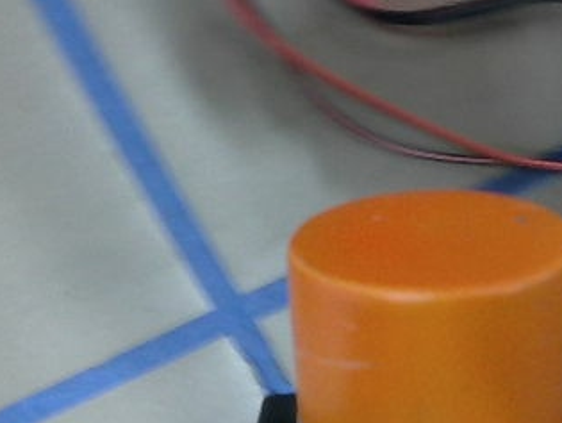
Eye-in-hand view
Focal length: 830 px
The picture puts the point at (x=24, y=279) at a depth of 11 inches.
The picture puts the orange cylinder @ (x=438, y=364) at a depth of 4 inches.
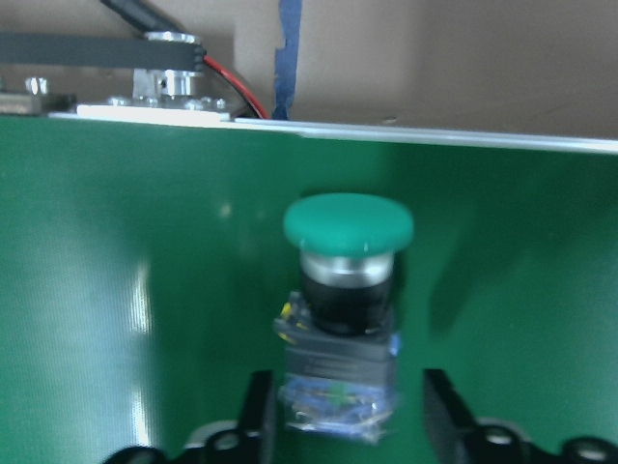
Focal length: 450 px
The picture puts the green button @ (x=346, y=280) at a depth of 6 inches.
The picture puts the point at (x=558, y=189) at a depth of 6 inches.
